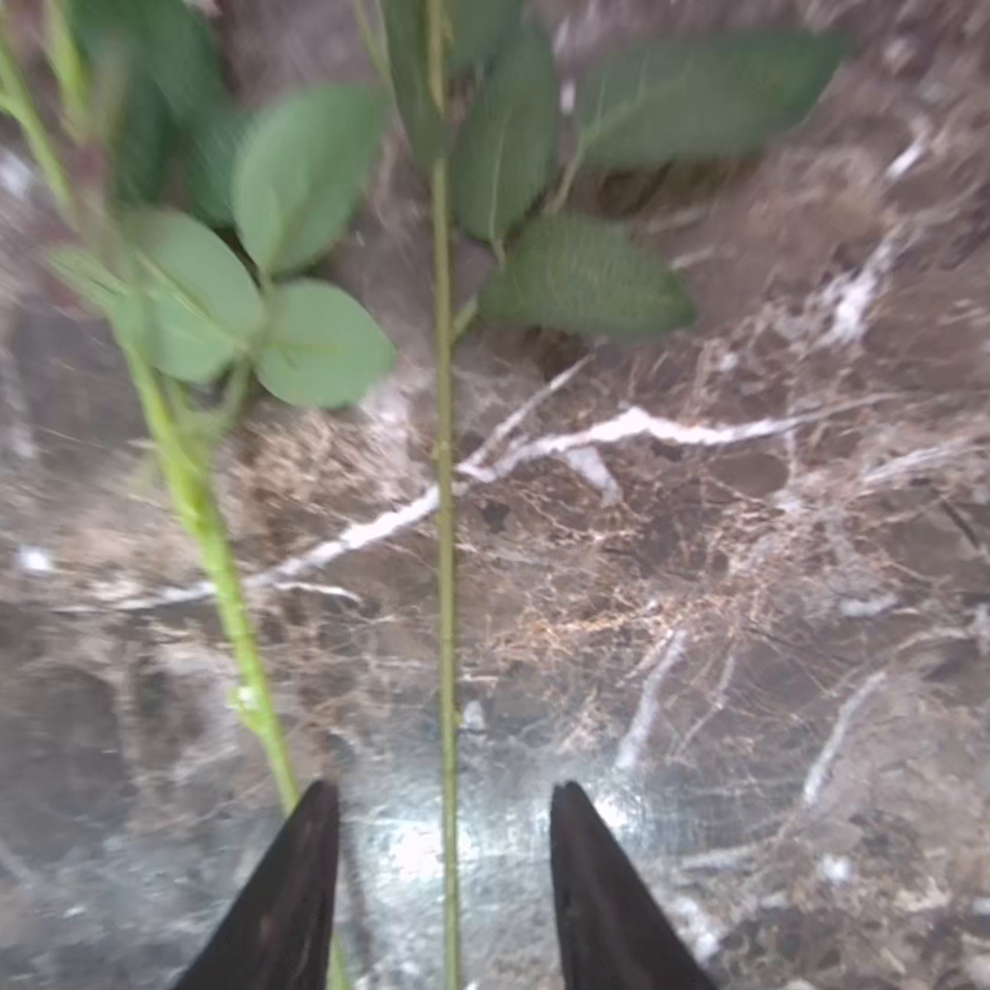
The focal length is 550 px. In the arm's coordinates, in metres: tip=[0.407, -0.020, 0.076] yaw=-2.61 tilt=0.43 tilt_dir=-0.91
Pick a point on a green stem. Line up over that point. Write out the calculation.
Green stem: pixel (447, 751)
Where the gripper would land: (455, 671)
Gap right in the image ≈ -0.002 m
Gap up in the image ≈ -0.023 m
Image right, in the arm's axes = (cos(yaw), sin(yaw)) = (cos(-2.61), sin(-2.61)) = (-0.862, -0.507)
Image up, in the arm's axes = (-sin(yaw), cos(yaw)) = (0.507, -0.862)
Move = gap right × image right + gap up × image up = -0.002 × (-0.862, -0.507) + (-0.023) × (0.507, -0.862) = (-0.010, 0.021) m
Goal = tip + move = (0.407, -0.020) + (-0.010, 0.021) = (0.397, 0.001) m
Distance to move = √((-0.010)² + 0.021²) = 0.023 m
Lined up already (within 0.02 m)? 0.023 ≥ 0.02, so no
